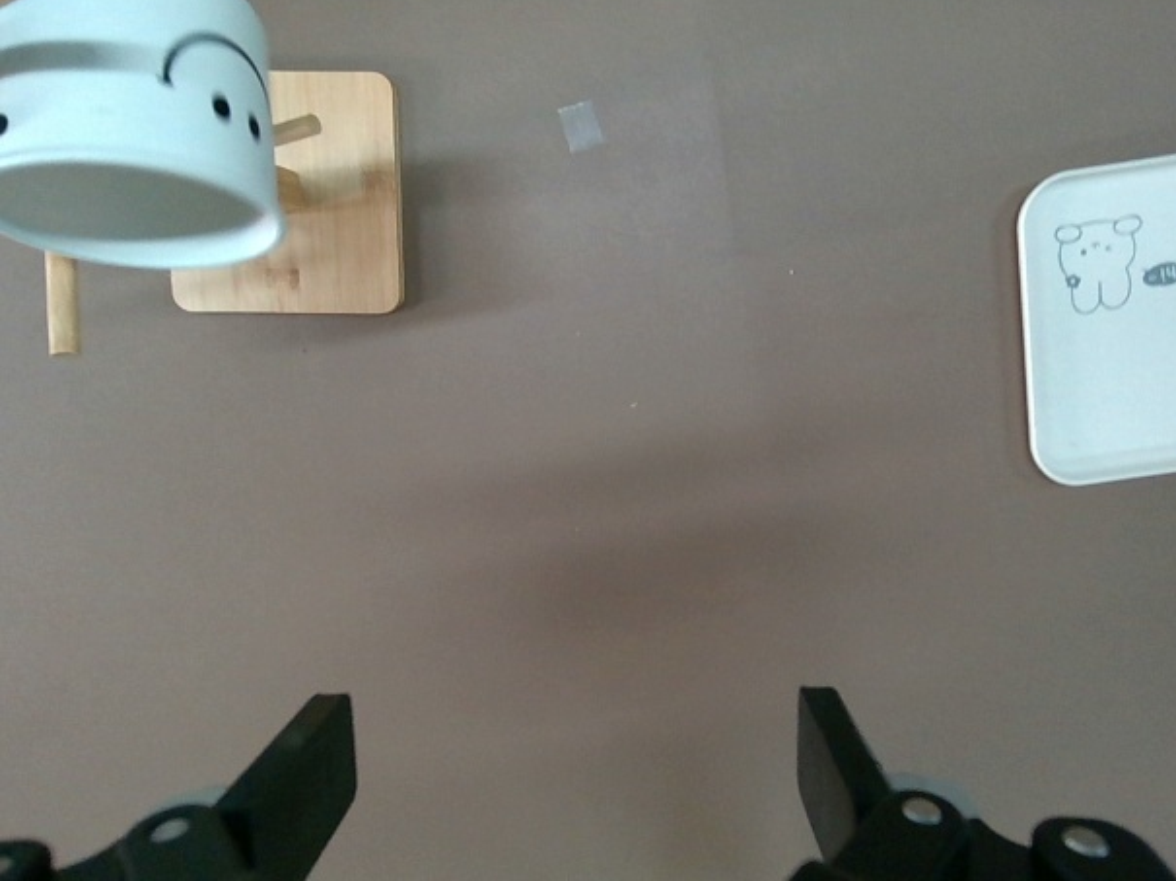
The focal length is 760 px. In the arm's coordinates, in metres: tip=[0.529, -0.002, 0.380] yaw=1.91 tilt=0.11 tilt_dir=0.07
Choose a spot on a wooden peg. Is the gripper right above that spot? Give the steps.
Wooden peg: at (63, 269)
Spot straight below the gripper: (628, 407)
Error right in the picture ≈ -0.215 m
Error up in the picture ≈ 0.100 m
Picture right, in the arm's axes = (cos(yaw), sin(yaw)) = (cos(1.91), sin(1.91)) = (-0.333, 0.943)
Picture up, in the arm's axes = (-sin(yaw), cos(yaw)) = (-0.943, -0.333)
Move = error right × picture right + error up × picture up = -0.215 × (-0.333, 0.943) + 0.100 × (-0.943, -0.333) = (-0.023, -0.236) m
New position = tip + move = (0.529, -0.002) + (-0.023, -0.236) = (0.506, -0.238) m
Distance to move = √((-0.023)² + (-0.236)²) = 0.237 m
Lined up (within 0.02 m)? 0.237 ≥ 0.02, so no
